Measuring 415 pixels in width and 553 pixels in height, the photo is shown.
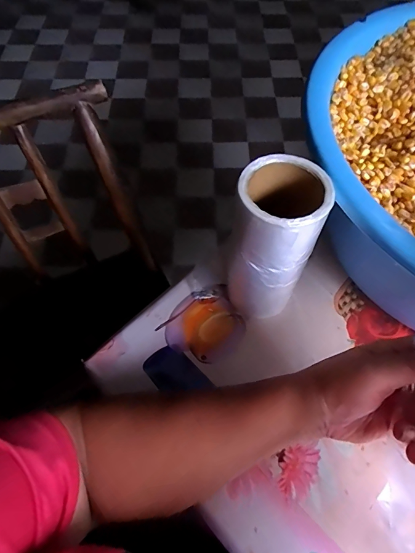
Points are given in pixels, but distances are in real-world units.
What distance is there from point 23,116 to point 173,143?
923mm

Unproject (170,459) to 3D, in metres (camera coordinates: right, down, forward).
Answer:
(-0.029, 0.142, 0.277)

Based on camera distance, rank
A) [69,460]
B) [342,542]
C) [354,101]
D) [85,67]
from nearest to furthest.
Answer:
[69,460]
[342,542]
[354,101]
[85,67]

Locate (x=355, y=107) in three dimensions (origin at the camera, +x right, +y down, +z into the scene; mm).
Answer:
(160, -182, 382)

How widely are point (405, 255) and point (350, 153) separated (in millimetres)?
128

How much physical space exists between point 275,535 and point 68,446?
19.5cm

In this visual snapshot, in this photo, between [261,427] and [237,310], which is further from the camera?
[237,310]

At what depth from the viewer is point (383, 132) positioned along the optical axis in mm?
377

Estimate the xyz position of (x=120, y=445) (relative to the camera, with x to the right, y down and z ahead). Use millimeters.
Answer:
(-68, 133, 278)

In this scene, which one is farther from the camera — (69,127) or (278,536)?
(69,127)

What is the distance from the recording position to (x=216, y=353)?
0.39 m

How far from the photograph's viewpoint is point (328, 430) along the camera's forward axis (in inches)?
11.36

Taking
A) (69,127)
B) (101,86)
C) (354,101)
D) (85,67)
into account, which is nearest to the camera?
(354,101)

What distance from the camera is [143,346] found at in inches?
15.49

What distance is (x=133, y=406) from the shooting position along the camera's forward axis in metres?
0.30

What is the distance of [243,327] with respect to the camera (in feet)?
1.32

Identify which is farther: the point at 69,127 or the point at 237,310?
the point at 69,127

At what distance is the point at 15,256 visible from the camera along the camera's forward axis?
3.415ft

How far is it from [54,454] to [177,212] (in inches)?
39.27

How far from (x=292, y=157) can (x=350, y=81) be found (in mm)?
167

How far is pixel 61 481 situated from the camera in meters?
0.25

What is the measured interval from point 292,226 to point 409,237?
0.274ft

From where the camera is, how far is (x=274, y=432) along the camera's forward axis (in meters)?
0.28
